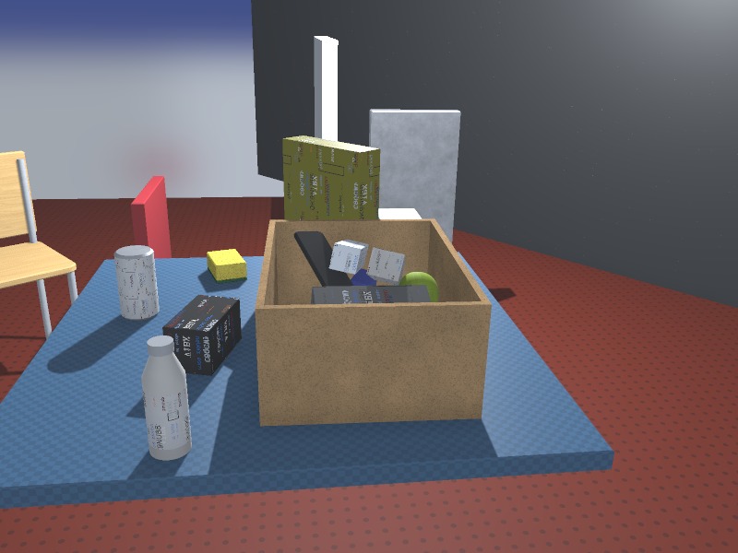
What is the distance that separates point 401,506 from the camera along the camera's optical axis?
2.05m

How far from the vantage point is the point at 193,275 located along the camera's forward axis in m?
1.42

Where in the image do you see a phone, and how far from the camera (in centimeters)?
[320, 258], 109.7 centimeters

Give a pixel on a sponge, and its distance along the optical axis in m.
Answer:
(226, 265), 1.367 m

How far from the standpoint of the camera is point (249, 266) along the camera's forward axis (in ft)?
4.83

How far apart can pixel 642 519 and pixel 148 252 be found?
1.65 m

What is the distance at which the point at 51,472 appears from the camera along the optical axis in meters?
0.80

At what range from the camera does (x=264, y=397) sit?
881 mm

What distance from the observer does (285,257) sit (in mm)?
1225

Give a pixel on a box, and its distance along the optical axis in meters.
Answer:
(349, 256), 1.011 meters

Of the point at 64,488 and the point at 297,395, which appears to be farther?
the point at 297,395

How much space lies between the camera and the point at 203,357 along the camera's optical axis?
3.310 feet

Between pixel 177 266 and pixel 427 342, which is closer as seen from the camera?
pixel 427 342

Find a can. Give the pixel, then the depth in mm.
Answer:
(136, 282), 1172 mm

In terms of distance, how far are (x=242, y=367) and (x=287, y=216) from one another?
0.46 metres

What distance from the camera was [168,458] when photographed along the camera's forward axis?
2.696 feet

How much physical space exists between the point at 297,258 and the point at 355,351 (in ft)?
1.30

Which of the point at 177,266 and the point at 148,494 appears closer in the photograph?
the point at 148,494

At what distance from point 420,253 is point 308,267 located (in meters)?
0.21

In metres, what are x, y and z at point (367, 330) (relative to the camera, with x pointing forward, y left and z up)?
(0.860, 0.002, -0.069)

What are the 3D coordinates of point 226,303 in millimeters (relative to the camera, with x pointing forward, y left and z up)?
(1089, 230, -44)
